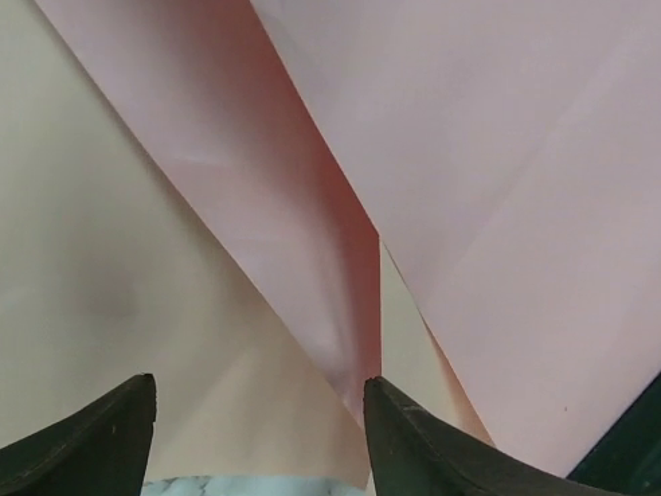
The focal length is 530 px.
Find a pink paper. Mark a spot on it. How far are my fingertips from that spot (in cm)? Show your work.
Where the fingertips would meet: pixel (257, 387), depth ≈ 14.9 cm
Pink paper: pixel (186, 65), depth ≈ 15.4 cm
Ahead = object depth − fingertip depth = 15.4 − 14.9 = 0.5 cm
Right of the fingertips ≈ -2.1 cm
Down from the fingertips ≈ -9.4 cm
Straight-line distance = √(ahead² + right² + down²) = √(0.5² + (-2.1)² + (-9.4)²) = 9.6 cm
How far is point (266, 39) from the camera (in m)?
0.155
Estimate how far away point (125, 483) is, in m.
0.121
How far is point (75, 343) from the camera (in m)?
0.191
